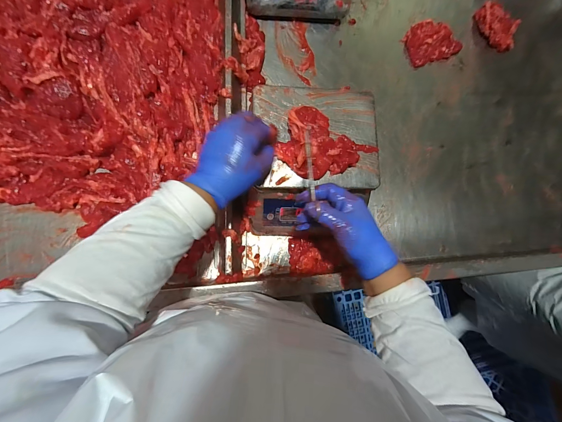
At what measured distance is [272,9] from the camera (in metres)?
0.584

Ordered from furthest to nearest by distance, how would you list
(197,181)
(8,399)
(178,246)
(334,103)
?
(334,103) > (197,181) > (178,246) > (8,399)

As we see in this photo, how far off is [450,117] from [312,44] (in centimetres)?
38.1

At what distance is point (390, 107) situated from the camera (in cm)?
64.4

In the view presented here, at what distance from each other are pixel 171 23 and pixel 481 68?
2.467ft

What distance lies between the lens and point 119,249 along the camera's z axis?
264 millimetres

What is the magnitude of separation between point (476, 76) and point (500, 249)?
1.438 feet

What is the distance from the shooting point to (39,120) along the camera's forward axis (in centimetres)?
49.0

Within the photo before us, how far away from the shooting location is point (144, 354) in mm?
190

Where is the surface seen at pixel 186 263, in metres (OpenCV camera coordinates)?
(-0.184, 0.103, 0.518)

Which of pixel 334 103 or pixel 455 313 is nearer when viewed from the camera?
pixel 334 103

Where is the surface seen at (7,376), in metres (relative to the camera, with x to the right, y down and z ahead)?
(-0.182, 0.110, 0.177)

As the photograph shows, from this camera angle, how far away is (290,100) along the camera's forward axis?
1.557 feet

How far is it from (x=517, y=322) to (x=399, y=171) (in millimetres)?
645

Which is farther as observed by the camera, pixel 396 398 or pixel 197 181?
pixel 197 181

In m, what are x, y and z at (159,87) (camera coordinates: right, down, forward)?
(-0.244, -0.247, 0.531)

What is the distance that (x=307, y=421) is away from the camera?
176 mm

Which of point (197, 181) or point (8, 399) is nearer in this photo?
point (8, 399)

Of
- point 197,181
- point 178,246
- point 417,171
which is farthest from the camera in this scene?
point 417,171

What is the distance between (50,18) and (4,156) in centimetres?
25.7

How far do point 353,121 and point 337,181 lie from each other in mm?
117

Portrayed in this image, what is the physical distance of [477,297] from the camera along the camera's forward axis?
957mm

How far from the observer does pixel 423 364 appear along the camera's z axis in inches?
12.38
